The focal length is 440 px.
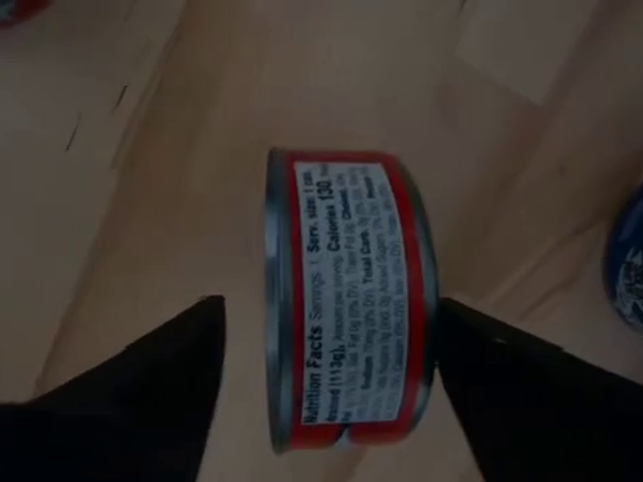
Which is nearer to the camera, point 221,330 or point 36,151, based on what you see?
point 221,330

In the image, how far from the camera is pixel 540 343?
0.274 feet

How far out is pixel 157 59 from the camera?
14.9 centimetres

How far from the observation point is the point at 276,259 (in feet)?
0.298

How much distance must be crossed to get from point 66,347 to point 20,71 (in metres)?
0.103

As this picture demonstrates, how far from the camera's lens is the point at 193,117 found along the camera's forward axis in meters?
0.155

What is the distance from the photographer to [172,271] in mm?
164

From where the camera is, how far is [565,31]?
0.167 meters

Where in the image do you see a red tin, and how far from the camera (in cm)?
(352, 295), 8.9 cm

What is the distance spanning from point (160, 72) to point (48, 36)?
39 mm

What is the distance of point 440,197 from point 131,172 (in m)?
0.117

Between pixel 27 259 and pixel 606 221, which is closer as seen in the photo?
pixel 27 259

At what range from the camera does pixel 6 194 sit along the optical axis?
151 mm

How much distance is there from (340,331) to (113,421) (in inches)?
1.85

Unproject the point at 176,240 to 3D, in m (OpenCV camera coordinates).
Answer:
(-0.055, 0.000, 0.162)

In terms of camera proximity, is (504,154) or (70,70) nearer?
(70,70)

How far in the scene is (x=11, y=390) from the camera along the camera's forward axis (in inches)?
6.47

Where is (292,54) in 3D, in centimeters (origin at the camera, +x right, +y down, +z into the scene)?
(-1.1, -6.7, 15.5)
